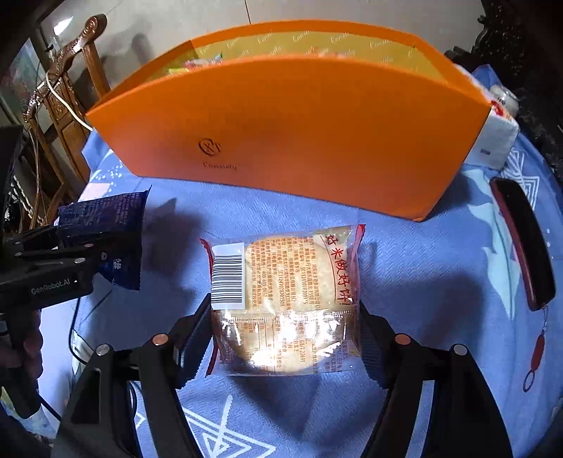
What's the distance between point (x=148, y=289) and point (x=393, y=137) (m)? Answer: Approximately 0.212 m.
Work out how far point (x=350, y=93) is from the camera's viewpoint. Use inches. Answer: Approximately 3.3 in.
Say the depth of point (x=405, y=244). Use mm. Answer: Approximately 147 mm.
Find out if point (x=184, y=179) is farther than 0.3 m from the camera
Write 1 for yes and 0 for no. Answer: 0
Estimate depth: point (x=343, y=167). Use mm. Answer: Approximately 132 mm.
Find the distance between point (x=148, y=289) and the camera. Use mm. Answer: Approximately 160 mm.
